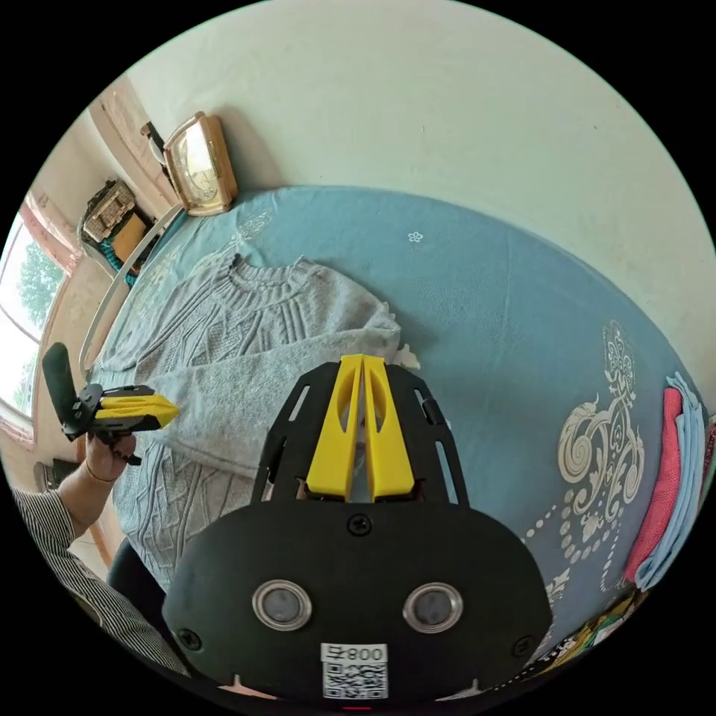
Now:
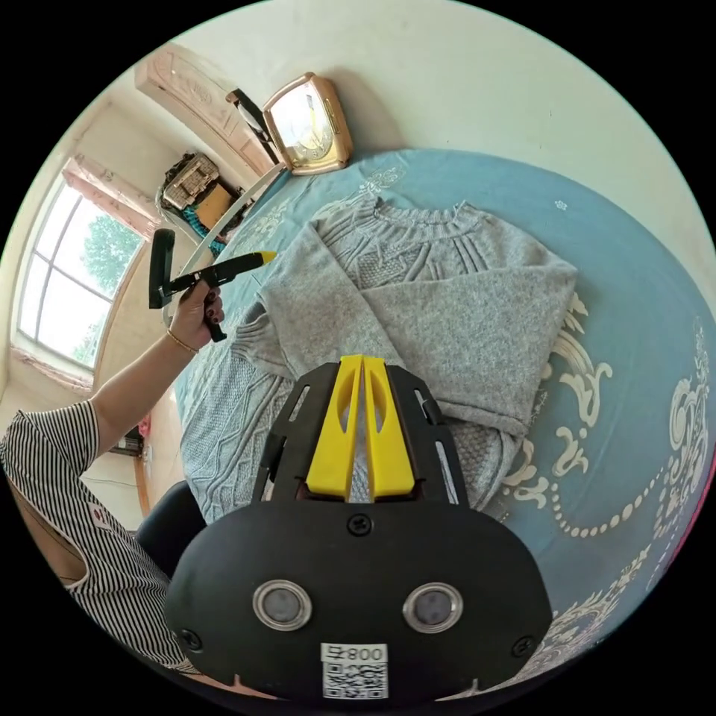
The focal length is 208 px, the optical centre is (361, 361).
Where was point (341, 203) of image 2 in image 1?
[213, 256]
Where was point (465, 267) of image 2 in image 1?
[287, 335]
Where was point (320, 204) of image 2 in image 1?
[199, 256]
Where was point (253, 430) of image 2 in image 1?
[154, 489]
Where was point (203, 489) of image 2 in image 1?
[137, 540]
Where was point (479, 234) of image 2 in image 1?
[306, 295]
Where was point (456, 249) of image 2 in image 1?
[281, 316]
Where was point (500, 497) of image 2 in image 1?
hidden
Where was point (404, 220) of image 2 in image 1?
[251, 282]
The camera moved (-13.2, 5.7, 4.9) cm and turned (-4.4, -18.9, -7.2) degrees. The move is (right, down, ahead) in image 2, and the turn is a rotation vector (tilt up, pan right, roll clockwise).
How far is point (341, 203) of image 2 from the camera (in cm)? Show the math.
Match in image 1: (213, 256)
Lens distortion: too large to triangulate
Depth by eye ~ 41.5 cm
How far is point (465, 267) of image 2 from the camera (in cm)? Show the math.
Match in image 1: (287, 335)
Lens distortion: too large to triangulate
Depth by eye ~ 22.6 cm
